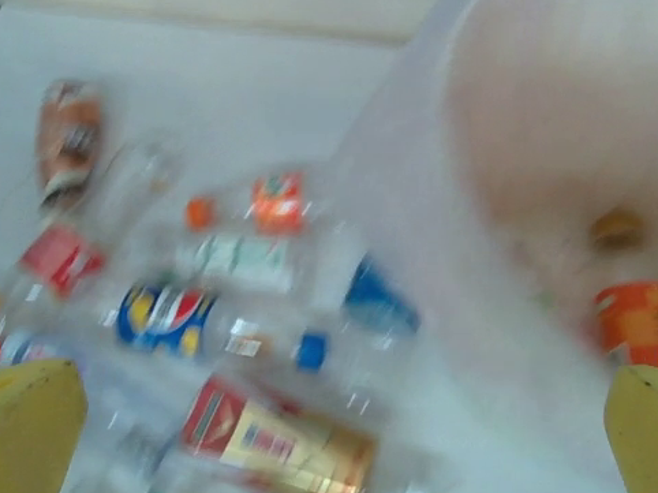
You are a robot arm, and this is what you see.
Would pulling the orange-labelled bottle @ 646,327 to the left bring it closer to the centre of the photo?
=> yes
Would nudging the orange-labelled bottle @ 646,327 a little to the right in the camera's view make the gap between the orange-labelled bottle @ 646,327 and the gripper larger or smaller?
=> larger
